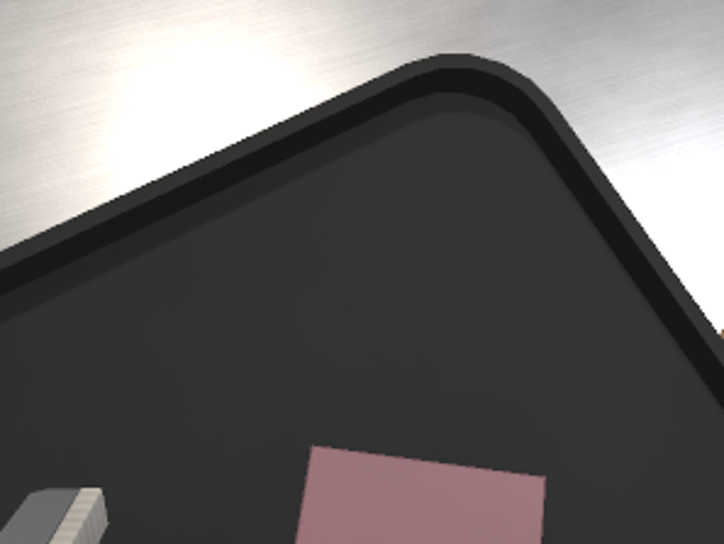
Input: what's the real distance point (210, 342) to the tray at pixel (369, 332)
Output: Approximately 2.1 inches.
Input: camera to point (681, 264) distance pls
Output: Approximately 13.9 inches.
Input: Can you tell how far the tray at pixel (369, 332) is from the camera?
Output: Approximately 13.1 inches.
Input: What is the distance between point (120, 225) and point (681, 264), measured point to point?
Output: Approximately 7.9 inches.
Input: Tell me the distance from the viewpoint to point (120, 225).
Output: Approximately 13.0 inches.
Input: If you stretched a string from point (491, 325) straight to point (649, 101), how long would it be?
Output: Approximately 4.7 inches.
